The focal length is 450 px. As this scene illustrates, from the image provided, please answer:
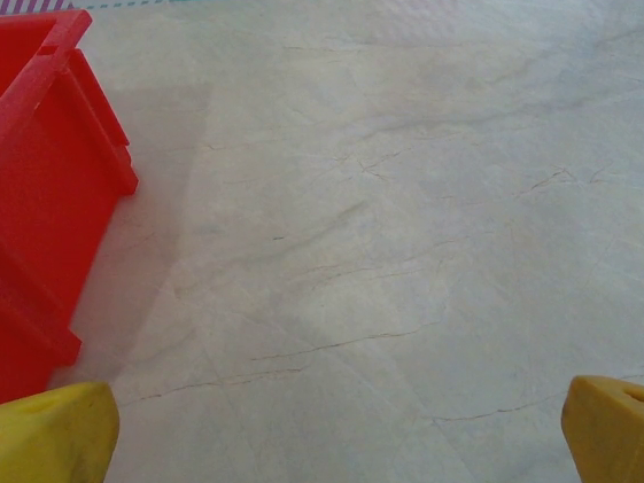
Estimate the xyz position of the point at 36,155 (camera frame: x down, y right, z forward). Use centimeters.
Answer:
(-3.0, -10.0, 15.8)

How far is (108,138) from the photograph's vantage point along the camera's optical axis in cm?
20.1

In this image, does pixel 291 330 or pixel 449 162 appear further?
pixel 449 162

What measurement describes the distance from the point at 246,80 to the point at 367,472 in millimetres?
239

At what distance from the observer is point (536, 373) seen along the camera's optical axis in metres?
0.159

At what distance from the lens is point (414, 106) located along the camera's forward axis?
0.854 feet

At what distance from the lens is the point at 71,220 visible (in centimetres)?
18.4

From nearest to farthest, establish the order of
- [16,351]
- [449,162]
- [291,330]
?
1. [16,351]
2. [291,330]
3. [449,162]

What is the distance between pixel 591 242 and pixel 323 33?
0.230 meters

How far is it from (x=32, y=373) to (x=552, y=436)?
0.177 m

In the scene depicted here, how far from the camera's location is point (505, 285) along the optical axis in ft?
0.598

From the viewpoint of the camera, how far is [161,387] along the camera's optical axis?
6.59 inches

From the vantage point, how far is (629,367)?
15.7 cm

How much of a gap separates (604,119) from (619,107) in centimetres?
1.6

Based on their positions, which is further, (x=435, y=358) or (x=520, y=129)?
(x=520, y=129)

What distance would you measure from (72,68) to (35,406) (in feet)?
0.480

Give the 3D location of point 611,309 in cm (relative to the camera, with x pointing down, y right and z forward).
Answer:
(2.6, 11.2, 17.1)

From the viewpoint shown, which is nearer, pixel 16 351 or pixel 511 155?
pixel 16 351

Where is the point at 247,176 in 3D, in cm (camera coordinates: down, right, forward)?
(-3.4, -3.9, 23.4)

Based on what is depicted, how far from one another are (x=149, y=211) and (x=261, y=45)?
16.1cm

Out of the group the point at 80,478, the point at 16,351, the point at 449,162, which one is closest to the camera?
the point at 80,478

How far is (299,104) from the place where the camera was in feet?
0.884

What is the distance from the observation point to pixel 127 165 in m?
0.222
